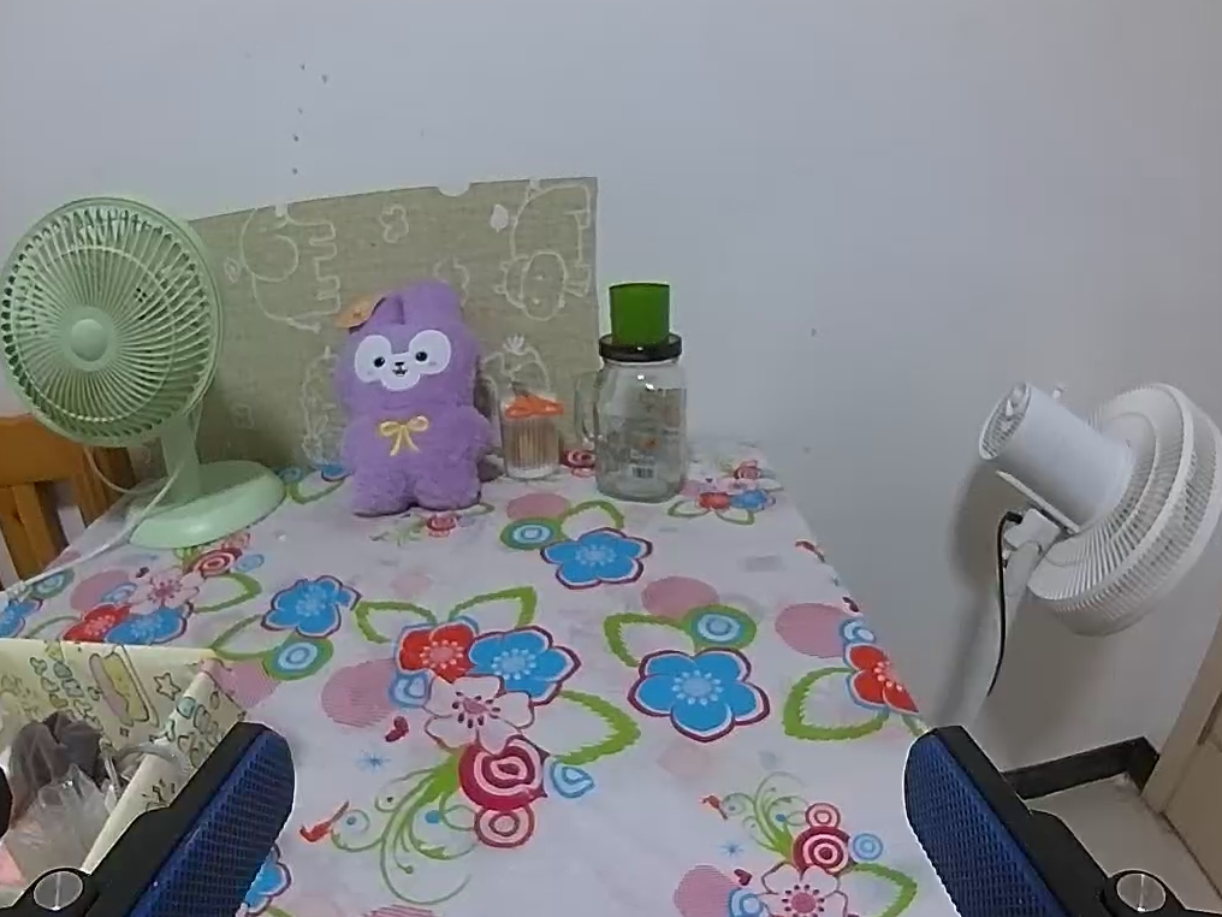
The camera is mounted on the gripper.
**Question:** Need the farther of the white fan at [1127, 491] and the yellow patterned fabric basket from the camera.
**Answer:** the white fan

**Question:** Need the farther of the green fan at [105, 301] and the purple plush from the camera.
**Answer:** the purple plush

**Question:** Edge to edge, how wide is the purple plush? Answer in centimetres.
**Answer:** 11.8 centimetres

